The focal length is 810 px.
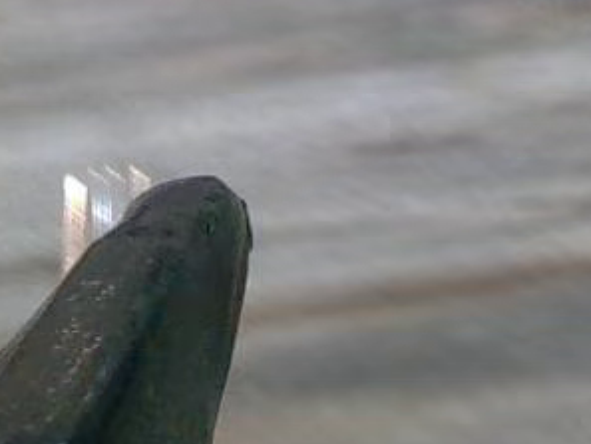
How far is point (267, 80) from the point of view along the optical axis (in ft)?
1.08

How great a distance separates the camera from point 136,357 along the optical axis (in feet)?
0.22

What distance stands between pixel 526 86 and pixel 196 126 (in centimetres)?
12.6

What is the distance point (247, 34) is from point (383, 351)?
0.20 meters

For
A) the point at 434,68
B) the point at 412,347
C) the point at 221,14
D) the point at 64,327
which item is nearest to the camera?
the point at 64,327

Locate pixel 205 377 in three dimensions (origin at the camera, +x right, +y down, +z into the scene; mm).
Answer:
(-9, 16, 86)

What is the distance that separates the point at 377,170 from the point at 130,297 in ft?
0.66

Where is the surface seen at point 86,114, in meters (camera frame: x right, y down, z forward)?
(-0.081, -0.043, 0.327)

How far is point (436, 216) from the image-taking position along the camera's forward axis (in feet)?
0.80

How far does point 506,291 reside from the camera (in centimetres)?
21.4

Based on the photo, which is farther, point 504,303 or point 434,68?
point 434,68

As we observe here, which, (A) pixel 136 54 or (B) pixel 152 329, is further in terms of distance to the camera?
(A) pixel 136 54

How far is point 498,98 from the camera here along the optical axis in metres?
0.29

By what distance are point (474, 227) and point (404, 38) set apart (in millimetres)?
135

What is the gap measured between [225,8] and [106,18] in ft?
0.19

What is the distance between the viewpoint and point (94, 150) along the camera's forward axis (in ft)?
0.99

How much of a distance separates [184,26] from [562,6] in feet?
0.58

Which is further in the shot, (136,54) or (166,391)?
(136,54)

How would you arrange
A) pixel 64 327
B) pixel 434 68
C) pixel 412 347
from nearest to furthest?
pixel 64 327 < pixel 412 347 < pixel 434 68

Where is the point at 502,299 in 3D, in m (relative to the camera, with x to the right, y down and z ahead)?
(0.055, 0.021, 0.212)

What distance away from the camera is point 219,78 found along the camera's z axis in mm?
335

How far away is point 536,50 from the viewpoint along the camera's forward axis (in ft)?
1.05

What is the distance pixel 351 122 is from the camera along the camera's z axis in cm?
29.4
